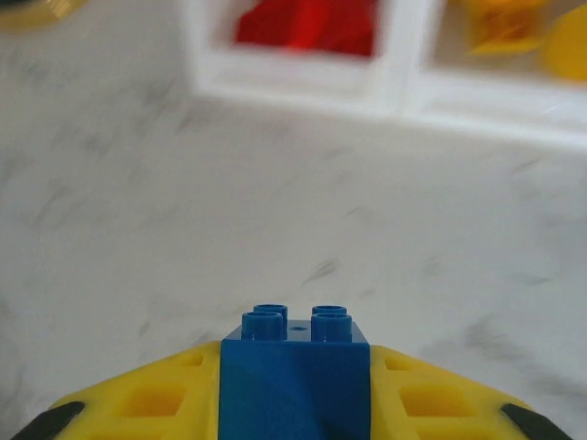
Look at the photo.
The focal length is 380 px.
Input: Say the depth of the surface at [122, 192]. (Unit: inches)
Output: 10.2 inches
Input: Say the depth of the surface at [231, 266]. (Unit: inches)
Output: 9.1 inches
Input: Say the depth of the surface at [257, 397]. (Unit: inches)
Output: 3.1 inches
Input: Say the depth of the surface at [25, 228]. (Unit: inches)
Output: 10.6 inches
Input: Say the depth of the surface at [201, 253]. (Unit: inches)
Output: 9.3 inches
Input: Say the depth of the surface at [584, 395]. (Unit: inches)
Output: 7.1 inches
